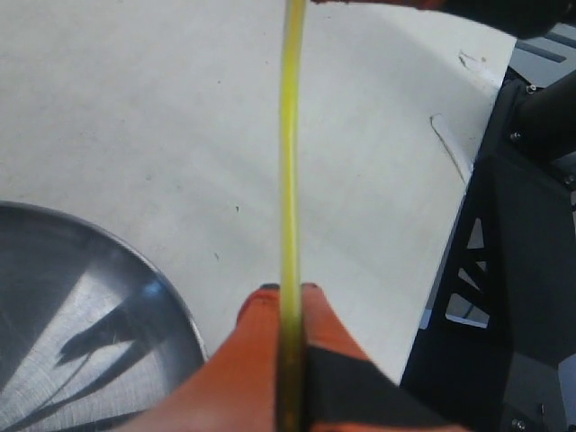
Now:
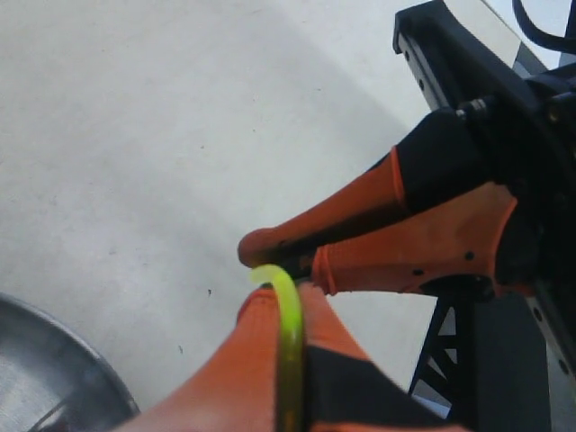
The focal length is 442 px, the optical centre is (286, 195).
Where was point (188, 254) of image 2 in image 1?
[215, 177]
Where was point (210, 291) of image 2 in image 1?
[237, 207]
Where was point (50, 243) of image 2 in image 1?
[95, 172]
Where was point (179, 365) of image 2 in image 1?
[216, 270]
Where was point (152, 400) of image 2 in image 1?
[195, 298]
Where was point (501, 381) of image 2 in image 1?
[533, 285]
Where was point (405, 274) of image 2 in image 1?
moved
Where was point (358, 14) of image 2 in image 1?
out of view
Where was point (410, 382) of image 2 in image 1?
[434, 282]
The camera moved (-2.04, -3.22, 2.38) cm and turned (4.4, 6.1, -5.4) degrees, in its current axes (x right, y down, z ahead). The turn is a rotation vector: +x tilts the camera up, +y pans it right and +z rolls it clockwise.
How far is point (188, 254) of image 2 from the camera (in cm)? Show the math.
In image 1: (215, 177)
Lens distortion: small
With the camera's turn undone = (215, 177) rotated by (-4.4, -6.1, 5.4) degrees = (166, 202)
Shift in y = 202 − 254 = -52 px
Pixels from centre = 202 − 195 = 7 px
Depth = (focal length × move down − pixels from centre × move ahead) ÷ shift = (442 × (-3.22) − 7 × 2.38) ÷ (-52) = (-1423.24 − 16.66) ÷ (-52) = -1439.9 ÷ (-52) = 27.7 cm
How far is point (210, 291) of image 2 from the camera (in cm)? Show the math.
In image 1: (237, 207)
Lens distortion: small
With the camera's turn undone = (237, 207) rotated by (-4.4, -6.1, 5.4) degrees = (186, 235)
Shift in y = 235 − 291 = -56 px
Pixels from centre = 235 − 195 = 40 px
Depth = (focal length × move down − pixels from centre × move ahead) ÷ shift = (442 × (-3.22) − 40 × 2.38) ÷ (-56) = (-1423.24 − 95.2) ÷ (-56) = -1518.44 ÷ (-56) = 27.1 cm
